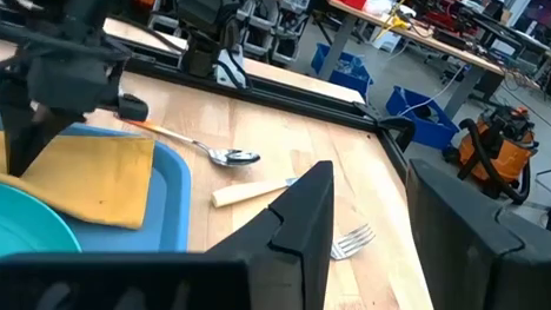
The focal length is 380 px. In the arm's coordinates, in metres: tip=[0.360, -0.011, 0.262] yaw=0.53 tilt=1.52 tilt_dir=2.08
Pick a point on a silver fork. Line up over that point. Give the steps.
Silver fork: at (346, 246)
Going straight down, the gripper lands: below the picture
Offset right in the picture ≈ 0.114 m
Offset up in the picture ≈ 0.262 m
Picture right, in the arm's axes = (cos(yaw), sin(yaw)) = (cos(0.53), sin(0.53)) = (0.863, 0.506)
Picture up, in the arm's axes = (-sin(yaw), cos(yaw)) = (-0.506, 0.863)
Move = offset right * picture right + offset up * picture up = 0.114 * (0.863, 0.506) + 0.262 * (-0.506, 0.863) = (-0.034, 0.284) m
Target = tip + move = (0.360, -0.011) + (-0.034, 0.284) = (0.326, 0.273) m
Length of the move = sqrt((-0.034)^2 + 0.284^2) = 0.286 m
Already lined up (within 0.02 m)? 0.286 >= 0.02, so no
